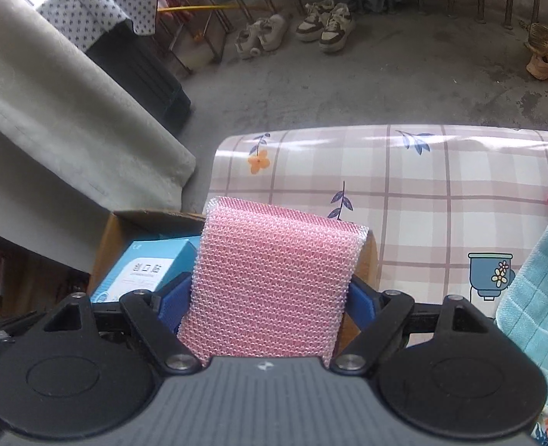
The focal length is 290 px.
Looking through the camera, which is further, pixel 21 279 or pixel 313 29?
pixel 313 29

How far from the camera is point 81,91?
551 mm

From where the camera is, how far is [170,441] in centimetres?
3.5

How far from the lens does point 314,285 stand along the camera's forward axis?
0.378 feet

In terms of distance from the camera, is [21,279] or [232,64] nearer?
[21,279]

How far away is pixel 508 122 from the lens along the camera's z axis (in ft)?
2.17

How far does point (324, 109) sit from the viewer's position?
3.045ft

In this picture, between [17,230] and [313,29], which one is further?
[313,29]

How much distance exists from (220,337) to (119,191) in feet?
2.38

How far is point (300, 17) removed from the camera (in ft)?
3.74

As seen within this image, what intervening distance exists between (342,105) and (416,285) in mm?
786

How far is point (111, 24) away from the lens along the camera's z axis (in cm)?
62.5

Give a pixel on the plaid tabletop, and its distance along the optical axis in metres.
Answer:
[435,191], 0.292 metres

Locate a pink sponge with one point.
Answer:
(272, 279)

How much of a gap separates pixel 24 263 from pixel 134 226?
2.554ft

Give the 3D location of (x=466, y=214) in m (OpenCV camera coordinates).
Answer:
(0.212, -0.008, 0.268)

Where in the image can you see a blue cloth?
[535, 307]

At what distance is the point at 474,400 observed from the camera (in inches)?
1.52

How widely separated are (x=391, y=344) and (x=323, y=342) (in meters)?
0.05

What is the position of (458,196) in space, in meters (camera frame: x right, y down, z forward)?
(0.208, -0.028, 0.278)
